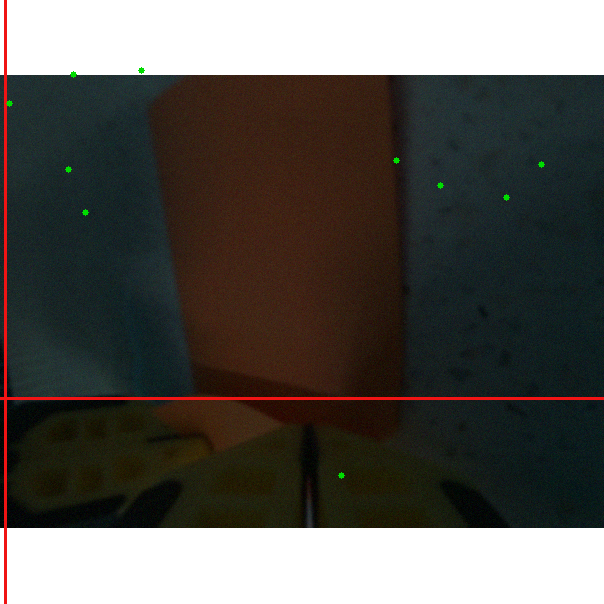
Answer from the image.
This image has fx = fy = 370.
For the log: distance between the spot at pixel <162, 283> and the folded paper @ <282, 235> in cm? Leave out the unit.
7.9
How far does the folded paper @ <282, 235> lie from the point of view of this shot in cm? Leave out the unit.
10.6
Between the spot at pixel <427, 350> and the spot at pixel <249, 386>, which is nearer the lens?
spot at pixel <427, 350>
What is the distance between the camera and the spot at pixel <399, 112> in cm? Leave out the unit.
7.8
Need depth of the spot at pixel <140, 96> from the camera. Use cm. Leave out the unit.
14.9
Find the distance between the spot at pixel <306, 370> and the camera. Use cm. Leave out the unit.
10.9
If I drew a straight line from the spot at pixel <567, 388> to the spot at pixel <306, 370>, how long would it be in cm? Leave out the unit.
6.4
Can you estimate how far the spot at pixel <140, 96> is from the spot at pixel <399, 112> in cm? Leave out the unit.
12.1
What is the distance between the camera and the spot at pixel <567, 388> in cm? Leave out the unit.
6.5
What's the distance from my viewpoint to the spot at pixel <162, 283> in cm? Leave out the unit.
16.2
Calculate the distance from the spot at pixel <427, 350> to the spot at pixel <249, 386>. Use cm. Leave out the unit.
6.9
